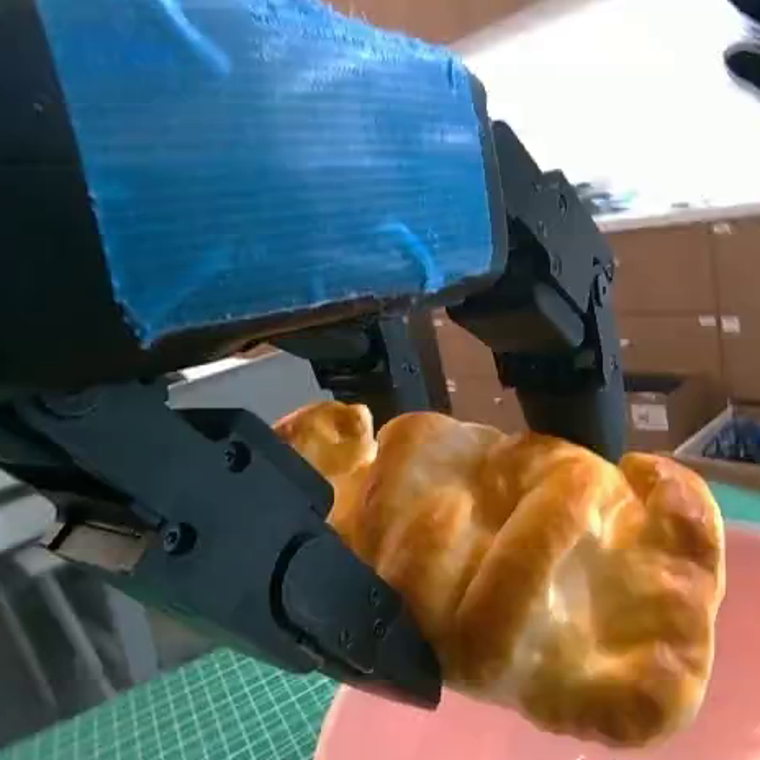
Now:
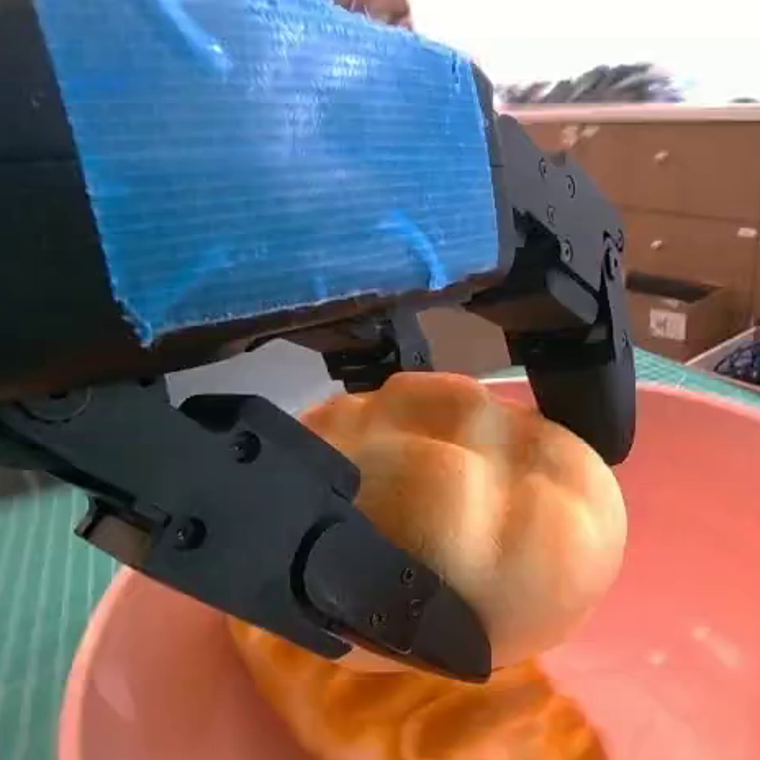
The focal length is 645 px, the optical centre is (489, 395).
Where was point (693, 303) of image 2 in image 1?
[670, 394]
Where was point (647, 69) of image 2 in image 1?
[590, 186]
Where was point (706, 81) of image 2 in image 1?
[645, 189]
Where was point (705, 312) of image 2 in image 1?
[682, 400]
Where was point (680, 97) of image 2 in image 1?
[624, 207]
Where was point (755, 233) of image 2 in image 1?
[715, 320]
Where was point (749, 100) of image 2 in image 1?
[686, 204]
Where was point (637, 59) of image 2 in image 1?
[578, 181]
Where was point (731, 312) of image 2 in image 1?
[707, 397]
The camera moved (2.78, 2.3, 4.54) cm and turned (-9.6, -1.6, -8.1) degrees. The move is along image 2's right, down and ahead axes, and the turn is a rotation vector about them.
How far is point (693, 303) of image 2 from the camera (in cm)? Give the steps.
In image 1: (670, 394)
Lens distortion: small
With the camera's turn undone = (670, 394) rotated by (9.6, 1.6, 8.1) degrees = (698, 312)
Disparity in y = 312 - 303 = 9 px, too small to triangulate
Depth by eye ≈ 193.1 cm
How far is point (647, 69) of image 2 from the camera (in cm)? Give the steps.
In image 1: (590, 186)
Lens distortion: small
With the camera's turn undone = (590, 186) rotated by (9.6, 1.6, 8.1) degrees = (655, 77)
Disparity in x = 655 - 647 = 8 px, too small to triangulate
Depth by eye ≈ 239.9 cm
